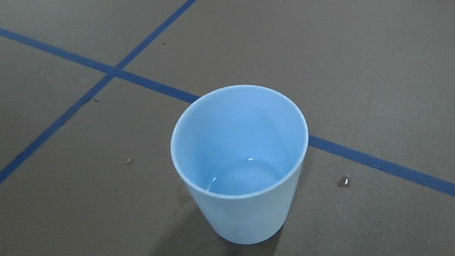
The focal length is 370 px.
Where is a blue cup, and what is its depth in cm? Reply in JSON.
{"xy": [239, 141], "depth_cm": 26.0}
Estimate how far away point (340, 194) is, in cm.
26.0
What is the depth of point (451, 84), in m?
0.325
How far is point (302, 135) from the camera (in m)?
0.206
